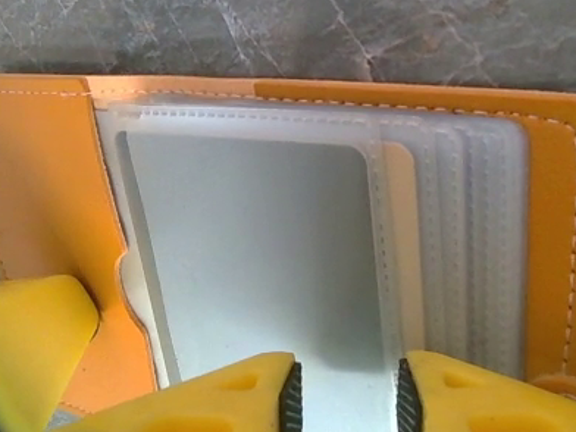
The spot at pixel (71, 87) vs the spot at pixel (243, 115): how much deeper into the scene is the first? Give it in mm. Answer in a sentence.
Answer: Along the depth axis, the spot at pixel (71, 87) lies beyond the spot at pixel (243, 115) by 31 mm.
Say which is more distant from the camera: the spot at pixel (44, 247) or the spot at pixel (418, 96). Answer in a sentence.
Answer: Ranking the spot at pixel (44, 247) and the spot at pixel (418, 96) by depth, the farther comes out as the spot at pixel (44, 247).
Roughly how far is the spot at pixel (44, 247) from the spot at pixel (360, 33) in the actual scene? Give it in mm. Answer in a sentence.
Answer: The spot at pixel (360, 33) lies at a distance from the spot at pixel (44, 247) of about 108 mm.
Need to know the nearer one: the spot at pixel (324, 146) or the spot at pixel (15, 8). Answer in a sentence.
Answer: Looking at the spot at pixel (324, 146) and the spot at pixel (15, 8), the camera sits closer to the spot at pixel (324, 146).
